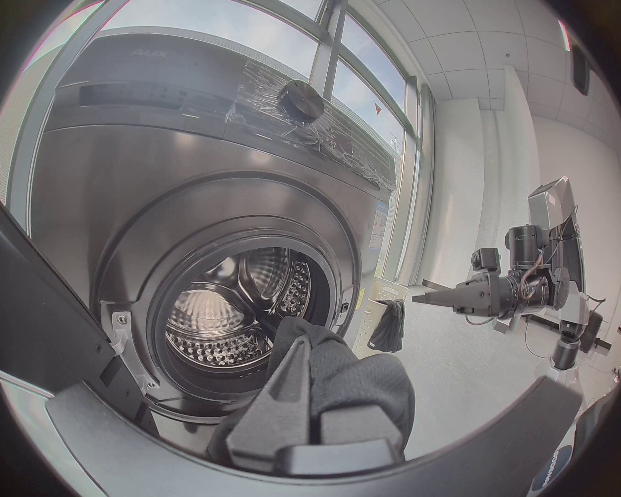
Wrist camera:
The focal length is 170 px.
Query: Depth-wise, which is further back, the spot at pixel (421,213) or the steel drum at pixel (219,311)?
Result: The spot at pixel (421,213).
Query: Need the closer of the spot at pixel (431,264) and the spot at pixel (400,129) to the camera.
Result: The spot at pixel (400,129).
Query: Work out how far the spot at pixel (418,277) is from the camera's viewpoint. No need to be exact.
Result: 83 inches.
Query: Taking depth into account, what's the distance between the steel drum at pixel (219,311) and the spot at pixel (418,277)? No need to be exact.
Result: 96 inches.
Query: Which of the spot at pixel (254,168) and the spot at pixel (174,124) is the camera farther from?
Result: The spot at pixel (254,168).
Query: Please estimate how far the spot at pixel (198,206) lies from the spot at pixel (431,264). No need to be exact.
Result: 99 inches.
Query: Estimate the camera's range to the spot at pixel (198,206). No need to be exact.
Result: 6 inches.
